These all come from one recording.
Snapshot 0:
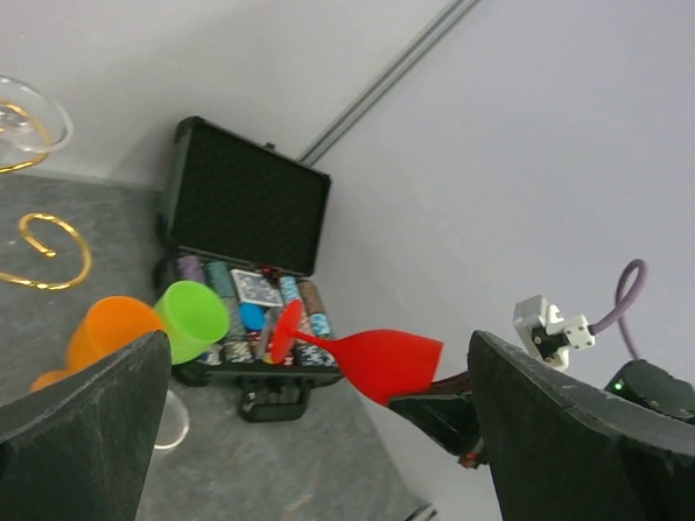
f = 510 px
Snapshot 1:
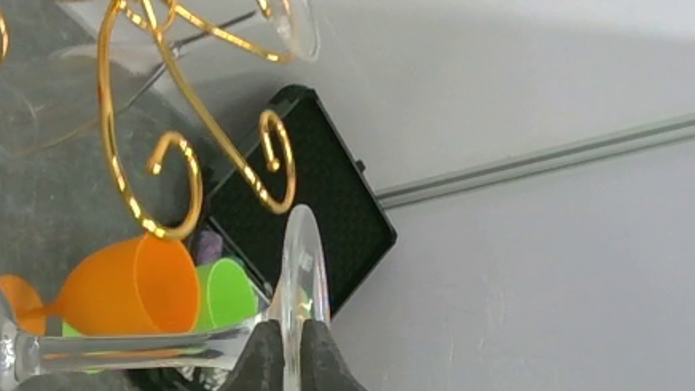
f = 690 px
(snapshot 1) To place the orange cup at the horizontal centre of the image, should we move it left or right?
right

